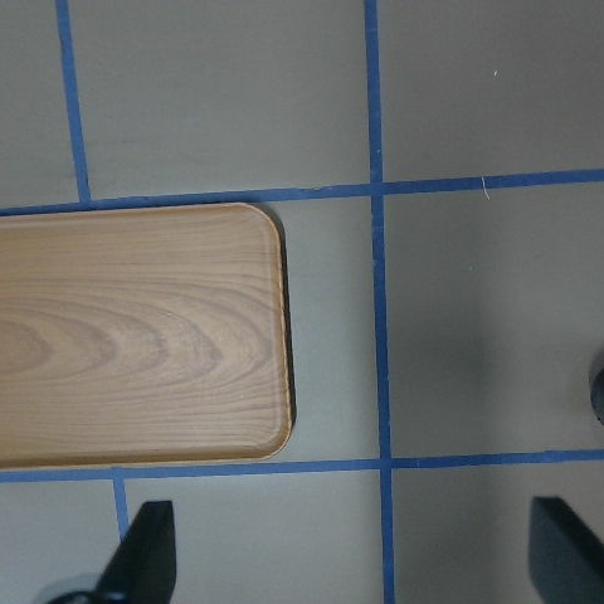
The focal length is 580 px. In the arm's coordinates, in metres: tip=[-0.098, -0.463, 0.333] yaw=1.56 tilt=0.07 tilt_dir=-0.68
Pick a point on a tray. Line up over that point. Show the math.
Tray: pixel (116, 336)
Spot straight below the gripper: (335, 306)
Offset right in the picture: about -0.190 m
Offset up in the picture: about -0.025 m
Picture right, in the arm's axes = (cos(yaw), sin(yaw)) = (cos(1.56), sin(1.56)) = (0.011, 1.000)
Picture up, in the arm's axes = (-sin(yaw), cos(yaw)) = (-1.000, 0.011)
Move = offset right * picture right + offset up * picture up = -0.190 * (0.011, 1.000) + (-0.025) * (-1.000, 0.011) = (0.023, -0.190) m
New position = tip + move = (-0.098, -0.463) + (0.023, -0.190) = (-0.075, -0.653) m
Length of the move = sqrt(0.023^2 + (-0.190)^2) = 0.191 m
Lined up before moving (within 0.02 m)? 0.191 >= 0.02, so no
